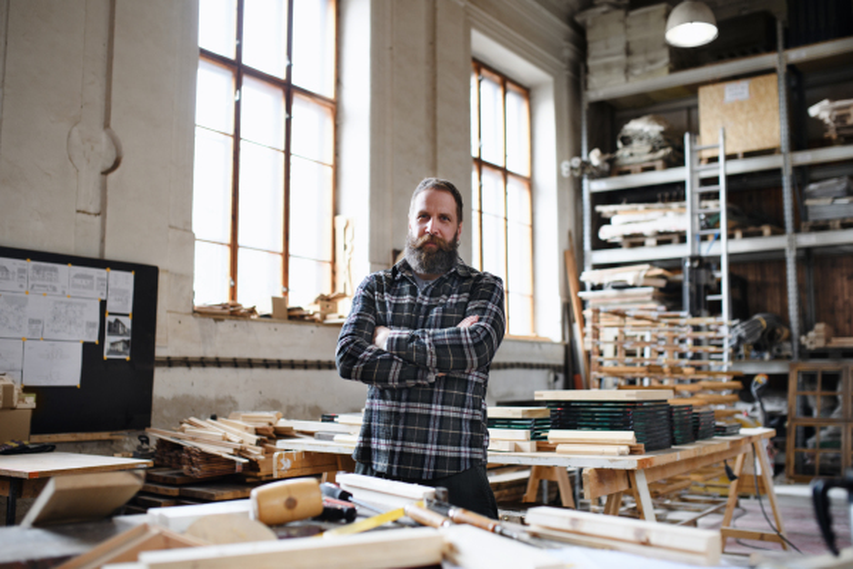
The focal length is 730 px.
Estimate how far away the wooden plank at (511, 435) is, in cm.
341.0
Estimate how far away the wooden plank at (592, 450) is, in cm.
315.8
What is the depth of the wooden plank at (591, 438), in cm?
322.7
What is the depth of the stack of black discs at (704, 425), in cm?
409.4
